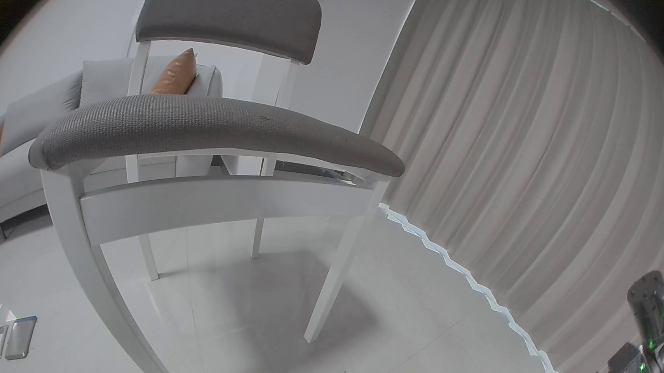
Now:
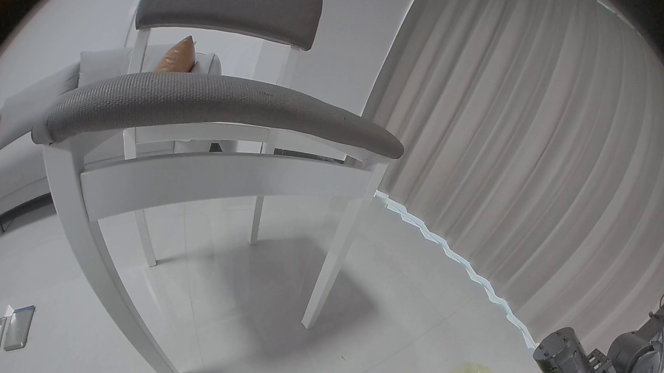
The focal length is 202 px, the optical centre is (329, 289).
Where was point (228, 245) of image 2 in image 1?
[230, 258]
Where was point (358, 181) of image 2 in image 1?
[359, 199]
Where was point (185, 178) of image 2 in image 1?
[187, 202]
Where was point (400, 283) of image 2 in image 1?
[402, 295]
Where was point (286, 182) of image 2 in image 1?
[287, 204]
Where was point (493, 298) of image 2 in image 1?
[495, 306]
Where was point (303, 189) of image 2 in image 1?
[304, 210]
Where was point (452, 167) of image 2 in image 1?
[451, 177]
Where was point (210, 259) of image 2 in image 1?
[212, 272]
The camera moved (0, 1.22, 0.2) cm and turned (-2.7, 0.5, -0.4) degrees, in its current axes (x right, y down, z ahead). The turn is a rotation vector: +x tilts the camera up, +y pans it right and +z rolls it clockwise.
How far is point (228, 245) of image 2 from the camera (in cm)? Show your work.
In image 1: (230, 258)
Lens distortion: too large to triangulate
Estimated depth ≈ 63.1 cm
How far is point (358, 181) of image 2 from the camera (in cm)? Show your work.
In image 1: (359, 199)
Lens distortion: too large to triangulate
Estimated depth ≈ 25.1 cm
